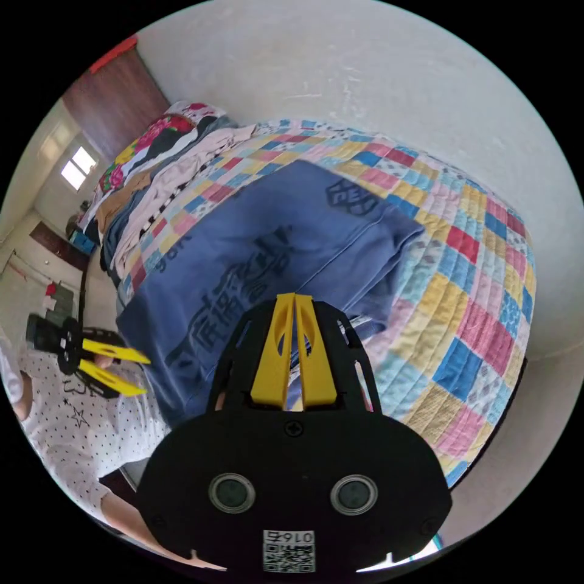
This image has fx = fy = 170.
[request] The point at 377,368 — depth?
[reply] 196 millimetres.
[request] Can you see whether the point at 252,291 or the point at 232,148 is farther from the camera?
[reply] The point at 232,148.
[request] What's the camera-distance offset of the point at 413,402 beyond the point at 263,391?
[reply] 106 millimetres.
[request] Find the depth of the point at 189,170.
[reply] 529 millimetres.
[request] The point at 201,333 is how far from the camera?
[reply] 238 millimetres.
